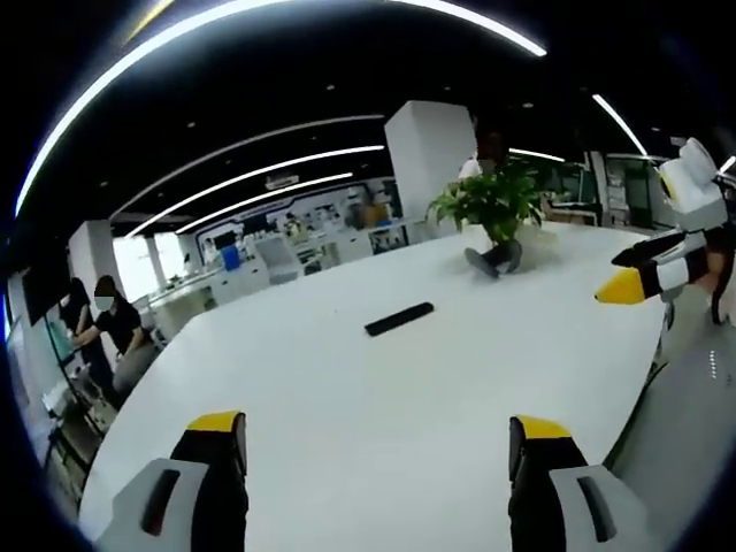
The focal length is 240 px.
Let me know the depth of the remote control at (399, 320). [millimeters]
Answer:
Its depth is about 480mm.
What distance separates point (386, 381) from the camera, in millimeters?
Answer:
That's 330mm.
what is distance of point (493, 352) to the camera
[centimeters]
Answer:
32.9cm.
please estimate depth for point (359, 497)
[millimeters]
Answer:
Its depth is about 168mm.
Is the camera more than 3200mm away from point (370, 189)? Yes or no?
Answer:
yes
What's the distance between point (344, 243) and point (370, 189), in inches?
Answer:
99.8in
